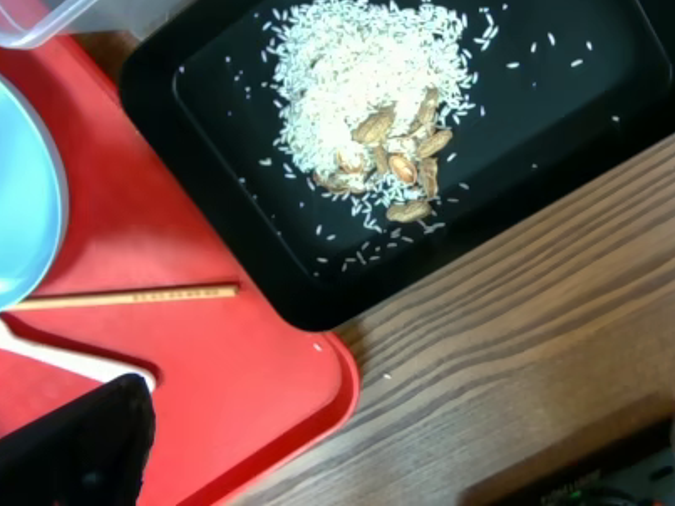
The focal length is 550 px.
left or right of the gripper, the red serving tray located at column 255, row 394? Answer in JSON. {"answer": "left"}
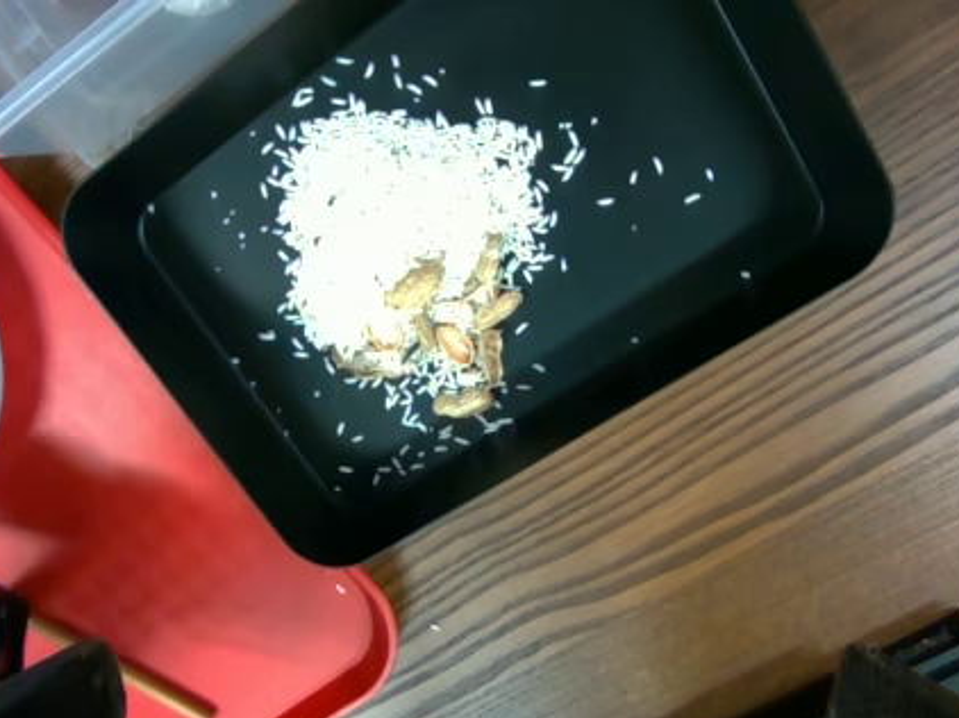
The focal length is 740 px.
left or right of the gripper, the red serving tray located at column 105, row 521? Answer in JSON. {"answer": "left"}
